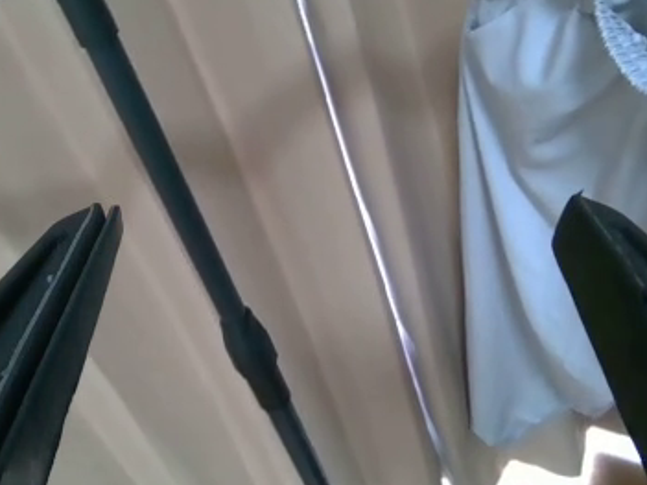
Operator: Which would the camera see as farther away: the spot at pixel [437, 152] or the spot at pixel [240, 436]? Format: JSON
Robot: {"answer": "spot at pixel [240, 436]"}
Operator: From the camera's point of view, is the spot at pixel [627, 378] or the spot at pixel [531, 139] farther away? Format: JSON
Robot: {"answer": "spot at pixel [531, 139]"}
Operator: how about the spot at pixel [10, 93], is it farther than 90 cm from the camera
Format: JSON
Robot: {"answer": false}
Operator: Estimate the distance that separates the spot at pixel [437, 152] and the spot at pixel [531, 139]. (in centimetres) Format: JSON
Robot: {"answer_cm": 20.0}
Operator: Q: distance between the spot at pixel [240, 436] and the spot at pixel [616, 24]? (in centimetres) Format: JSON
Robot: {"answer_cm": 79.5}
